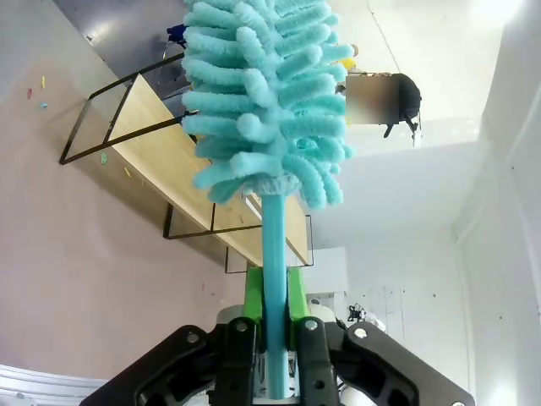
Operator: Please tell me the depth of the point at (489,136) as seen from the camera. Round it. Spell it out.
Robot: seven feet
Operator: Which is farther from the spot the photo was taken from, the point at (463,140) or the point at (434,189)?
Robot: the point at (434,189)
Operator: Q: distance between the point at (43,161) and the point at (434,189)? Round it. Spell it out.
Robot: ten feet
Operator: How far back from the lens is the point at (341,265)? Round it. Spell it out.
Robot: nine feet
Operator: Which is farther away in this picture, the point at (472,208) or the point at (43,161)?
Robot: the point at (472,208)
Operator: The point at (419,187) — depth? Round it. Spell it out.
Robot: nine feet
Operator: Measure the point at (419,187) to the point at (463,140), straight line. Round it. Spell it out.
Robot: two feet
